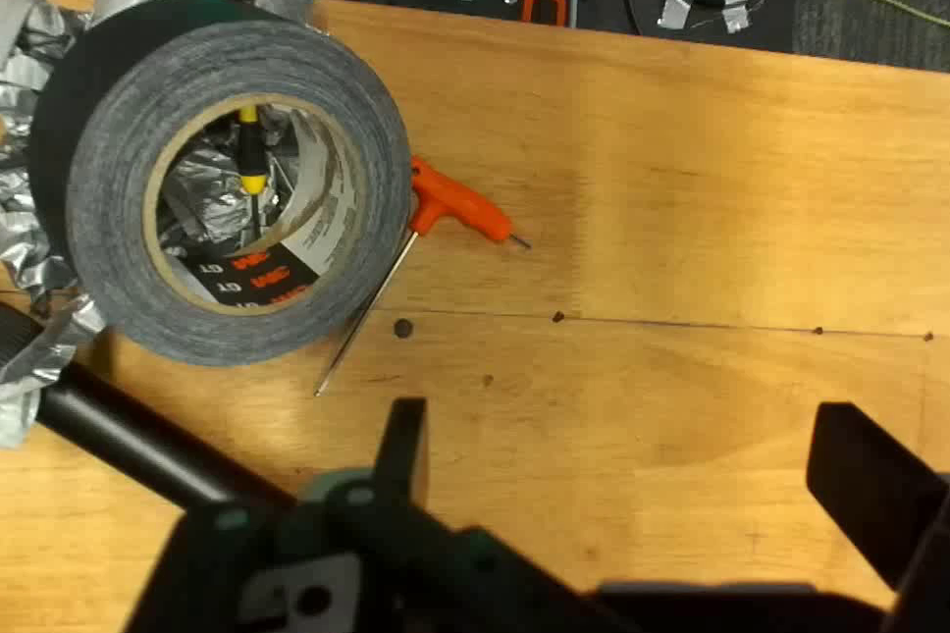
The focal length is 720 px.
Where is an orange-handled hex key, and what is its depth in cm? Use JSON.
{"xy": [448, 199], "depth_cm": 33.0}
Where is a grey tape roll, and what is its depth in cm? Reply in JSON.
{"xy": [191, 57], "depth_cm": 21.6}
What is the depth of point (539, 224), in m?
0.355
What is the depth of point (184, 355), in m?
0.262
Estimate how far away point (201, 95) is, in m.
0.223
